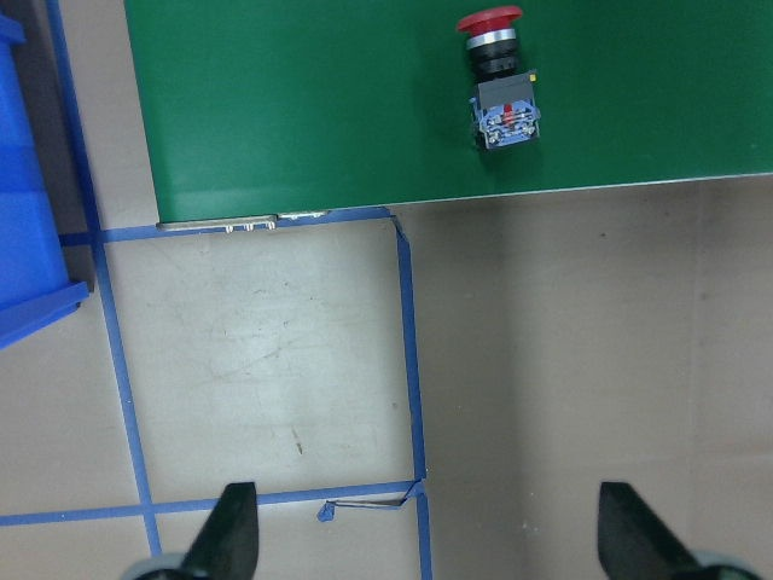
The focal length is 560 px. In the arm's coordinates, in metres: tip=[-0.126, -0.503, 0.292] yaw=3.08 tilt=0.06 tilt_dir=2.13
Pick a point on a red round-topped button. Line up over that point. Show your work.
Red round-topped button: pixel (495, 18)
Spot straight below the gripper: (395, 305)
Error right in the picture ≈ 0.058 m
Error up in the picture ≈ 0.184 m
Picture right, in the arm's axes = (cos(yaw), sin(yaw)) = (cos(3.08), sin(3.08)) = (-0.998, 0.062)
Picture up, in the arm's axes = (-sin(yaw), cos(yaw)) = (-0.062, -0.998)
Move = error right * picture right + error up * picture up = 0.058 * (-0.998, 0.062) + 0.184 * (-0.062, -0.998) = (-0.069, -0.180) m
Target = tip + move = (-0.126, -0.503) + (-0.069, -0.180) = (-0.195, -0.683) m
Distance to move = sqrt((-0.069)^2 + (-0.180)^2) = 0.193 m
Lined up before moving (within 0.02 m)? 0.193 >= 0.02, so no
